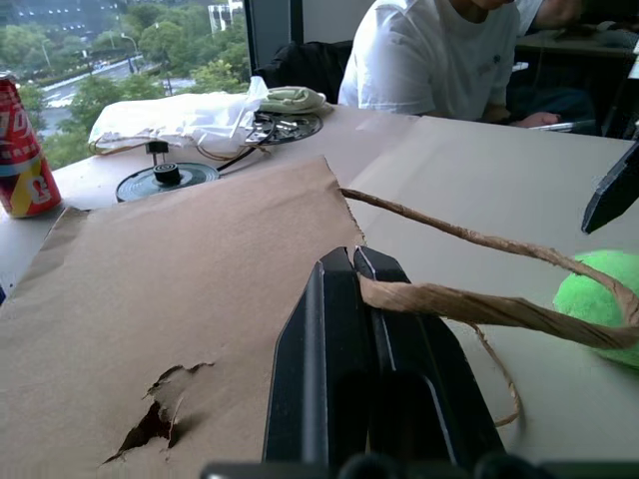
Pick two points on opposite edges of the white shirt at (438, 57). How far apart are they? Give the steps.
Actual span ≈ 38.3 cm
Endpoints: (354, 49), (512, 64)
Span in the image = √((512 - 354)² + (64 - 49)²) = 159 px
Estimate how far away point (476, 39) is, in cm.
86.3
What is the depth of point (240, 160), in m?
0.576
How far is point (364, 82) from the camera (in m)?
0.870
